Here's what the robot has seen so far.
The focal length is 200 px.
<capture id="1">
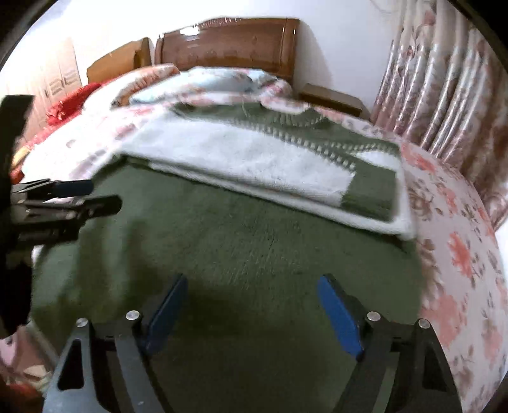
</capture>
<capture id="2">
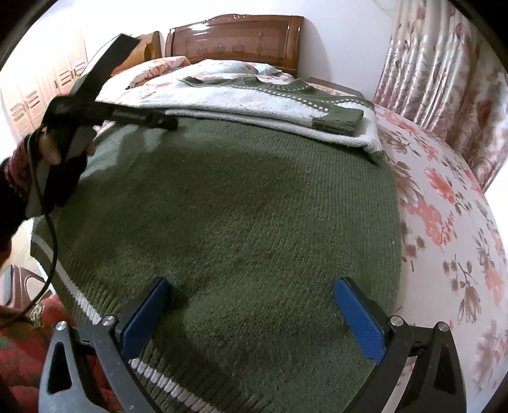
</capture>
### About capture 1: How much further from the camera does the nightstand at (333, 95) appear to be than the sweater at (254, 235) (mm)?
Approximately 973 mm.

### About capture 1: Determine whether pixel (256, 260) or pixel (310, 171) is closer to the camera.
That would be pixel (256, 260).

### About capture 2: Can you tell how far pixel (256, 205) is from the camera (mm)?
Roughly 148 mm from the viewpoint.

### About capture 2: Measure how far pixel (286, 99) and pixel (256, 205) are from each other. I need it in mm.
Around 187 mm.

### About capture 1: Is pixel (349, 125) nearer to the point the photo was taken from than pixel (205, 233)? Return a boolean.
false

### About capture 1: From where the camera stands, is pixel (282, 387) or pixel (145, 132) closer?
The closer one is pixel (282, 387).

